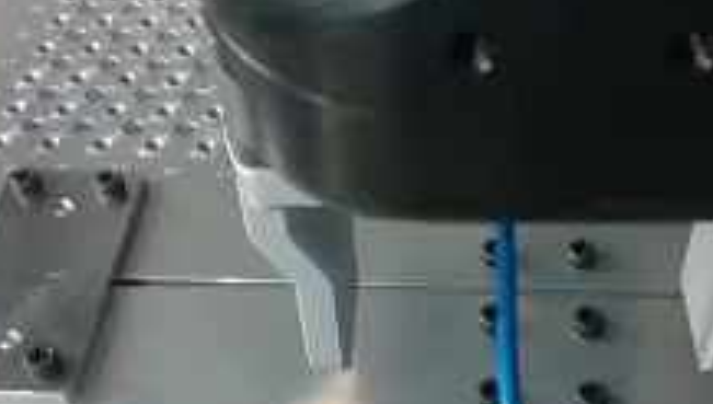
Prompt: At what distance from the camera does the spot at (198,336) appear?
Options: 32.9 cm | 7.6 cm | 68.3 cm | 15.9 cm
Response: 32.9 cm

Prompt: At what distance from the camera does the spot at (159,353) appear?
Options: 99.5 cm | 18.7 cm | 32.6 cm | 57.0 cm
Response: 32.6 cm

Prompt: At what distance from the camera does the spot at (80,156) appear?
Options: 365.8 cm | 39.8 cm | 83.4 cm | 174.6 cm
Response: 39.8 cm

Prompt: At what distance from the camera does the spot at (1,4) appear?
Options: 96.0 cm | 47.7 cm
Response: 47.7 cm

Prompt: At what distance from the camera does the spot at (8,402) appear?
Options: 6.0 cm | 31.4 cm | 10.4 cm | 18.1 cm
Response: 31.4 cm

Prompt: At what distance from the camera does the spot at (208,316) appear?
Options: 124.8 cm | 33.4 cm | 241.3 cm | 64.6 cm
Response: 33.4 cm

